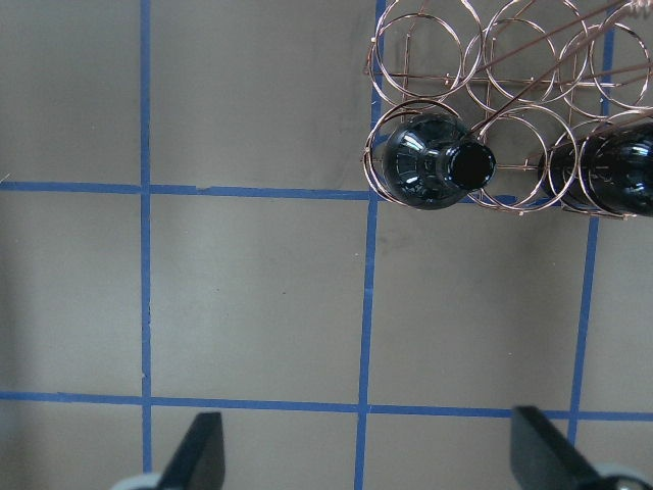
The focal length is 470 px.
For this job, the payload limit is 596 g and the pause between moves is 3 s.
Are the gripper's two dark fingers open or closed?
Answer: Open
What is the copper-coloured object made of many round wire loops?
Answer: It is a wire bottle rack.
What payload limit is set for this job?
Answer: 596 g
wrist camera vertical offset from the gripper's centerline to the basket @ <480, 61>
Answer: To bring the jaws onto the basket @ <480, 61> vertically in the wrist view, the gripper should travel 20.6 centimeters up.
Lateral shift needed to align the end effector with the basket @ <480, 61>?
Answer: The lateral move that lines the hand up with the basket @ <480, 61> is 13.2 centimeters right.
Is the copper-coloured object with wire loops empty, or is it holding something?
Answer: Holding something
